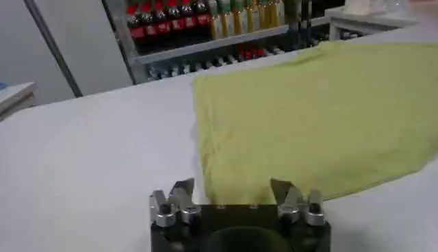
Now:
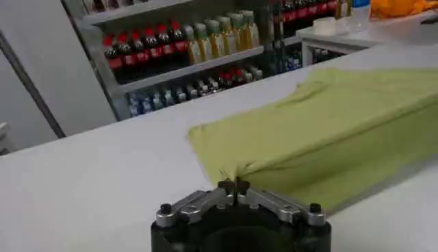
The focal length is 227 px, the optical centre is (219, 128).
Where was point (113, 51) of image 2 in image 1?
[135, 21]
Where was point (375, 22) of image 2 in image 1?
[416, 2]
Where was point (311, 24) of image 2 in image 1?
[343, 4]
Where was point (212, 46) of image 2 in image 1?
[235, 21]
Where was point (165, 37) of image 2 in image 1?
[188, 9]
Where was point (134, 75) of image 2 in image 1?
[155, 47]
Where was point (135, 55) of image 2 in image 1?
[157, 26]
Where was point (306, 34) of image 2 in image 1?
[336, 13]
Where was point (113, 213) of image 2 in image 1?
[120, 161]
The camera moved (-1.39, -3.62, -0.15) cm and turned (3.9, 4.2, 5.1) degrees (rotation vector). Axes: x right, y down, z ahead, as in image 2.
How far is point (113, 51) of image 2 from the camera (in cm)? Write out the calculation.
In image 1: (135, 21)
Lens distortion: small
Without the rotation = (135, 21) rotated by (-3.9, -4.2, -5.1) degrees = (110, 45)
Disparity in y = 45 − 51 = -6 px, too small to triangulate
Estimated depth ≈ 118.1 cm
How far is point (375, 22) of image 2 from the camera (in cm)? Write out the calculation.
In image 1: (416, 2)
Lens distortion: small
Without the rotation = (416, 2) rotated by (-3.9, -4.2, -5.1) degrees = (372, 13)
Disparity in y = 13 − 22 = -9 px, too small to triangulate
Estimated depth ≈ 100.7 cm
